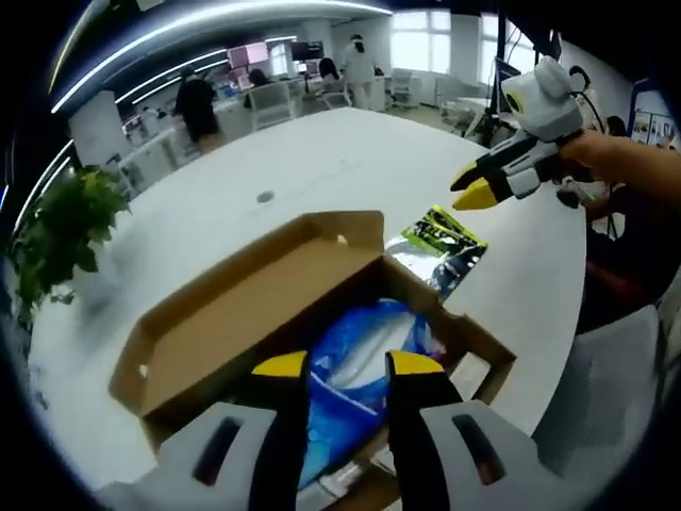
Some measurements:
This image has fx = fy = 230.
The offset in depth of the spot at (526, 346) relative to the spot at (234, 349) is 0.052 m.
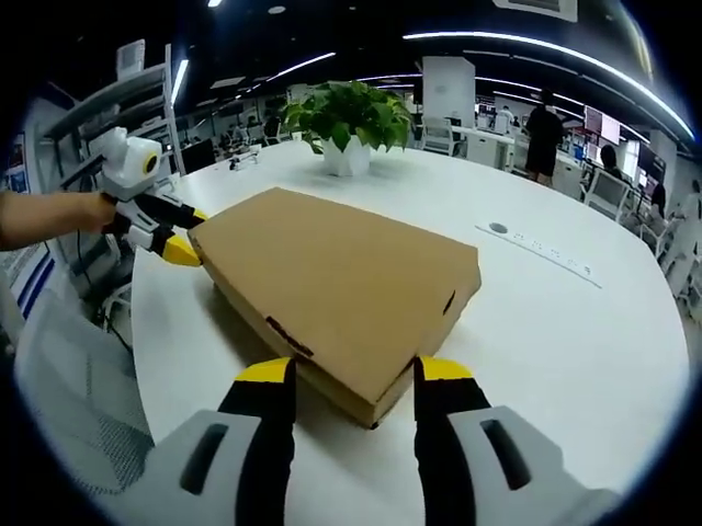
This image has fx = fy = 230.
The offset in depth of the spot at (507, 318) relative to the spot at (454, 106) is -3.836 m.
